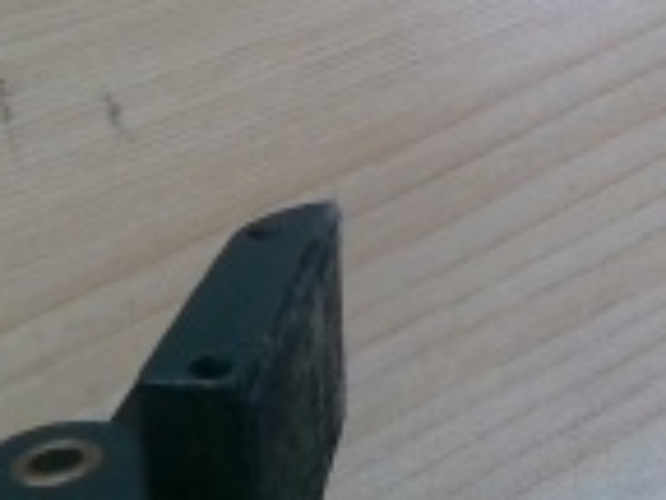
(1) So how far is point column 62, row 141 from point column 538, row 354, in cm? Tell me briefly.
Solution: Looks like 11.0 centimetres.
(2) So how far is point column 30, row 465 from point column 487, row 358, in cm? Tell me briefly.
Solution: Looks like 10.9 centimetres.
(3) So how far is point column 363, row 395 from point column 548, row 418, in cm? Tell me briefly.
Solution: Looks like 3.1 centimetres.
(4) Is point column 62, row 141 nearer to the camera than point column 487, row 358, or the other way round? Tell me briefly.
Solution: Point column 487, row 358.
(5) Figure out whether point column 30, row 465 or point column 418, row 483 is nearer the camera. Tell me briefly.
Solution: point column 30, row 465
